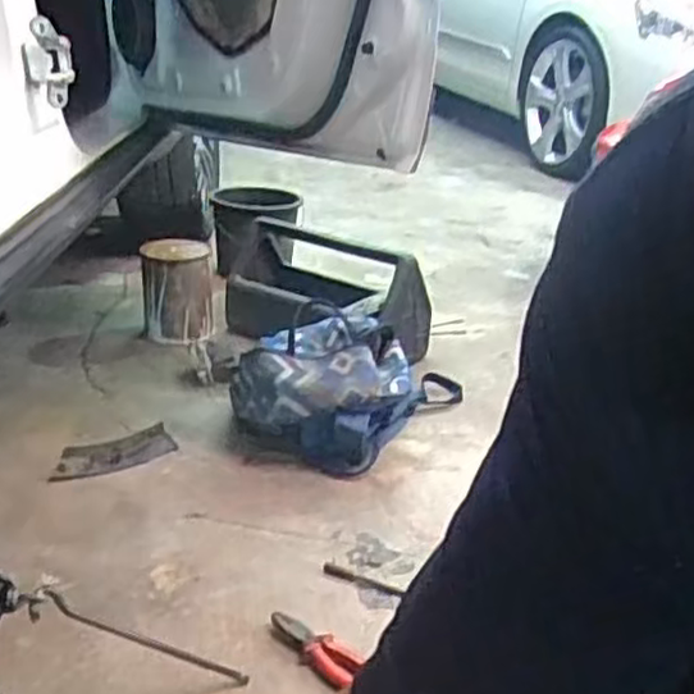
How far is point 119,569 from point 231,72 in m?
0.887

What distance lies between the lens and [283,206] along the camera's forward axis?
2.387m

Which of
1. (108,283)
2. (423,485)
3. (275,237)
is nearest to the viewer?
(423,485)

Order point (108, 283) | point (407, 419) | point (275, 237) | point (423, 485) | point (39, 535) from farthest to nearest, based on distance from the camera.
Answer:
1. point (108, 283)
2. point (275, 237)
3. point (407, 419)
4. point (423, 485)
5. point (39, 535)

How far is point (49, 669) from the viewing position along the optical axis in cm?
102.2

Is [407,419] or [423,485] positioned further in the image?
[407,419]

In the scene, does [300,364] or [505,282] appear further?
[505,282]

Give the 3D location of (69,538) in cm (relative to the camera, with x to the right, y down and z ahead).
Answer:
(-41.1, 28.4, 126.9)

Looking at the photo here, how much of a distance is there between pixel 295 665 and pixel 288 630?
60mm

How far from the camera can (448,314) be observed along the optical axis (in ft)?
7.322

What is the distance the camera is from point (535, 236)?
9.355 ft

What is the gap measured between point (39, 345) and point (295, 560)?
960 mm

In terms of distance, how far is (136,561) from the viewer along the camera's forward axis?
4.032ft

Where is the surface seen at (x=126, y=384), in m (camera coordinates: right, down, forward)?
(-0.457, 0.079, 1.787)

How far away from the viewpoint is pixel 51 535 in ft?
4.147

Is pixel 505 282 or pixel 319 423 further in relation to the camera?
pixel 505 282

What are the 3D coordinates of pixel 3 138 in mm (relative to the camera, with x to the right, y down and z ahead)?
(-556, -335, 1413)

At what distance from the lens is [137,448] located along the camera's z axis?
1.497m

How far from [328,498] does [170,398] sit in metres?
0.478

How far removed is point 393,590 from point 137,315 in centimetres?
122.0

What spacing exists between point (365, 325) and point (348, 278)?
1.763 feet

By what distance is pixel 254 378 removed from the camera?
147.8 centimetres

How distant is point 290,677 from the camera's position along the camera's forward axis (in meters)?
1.018
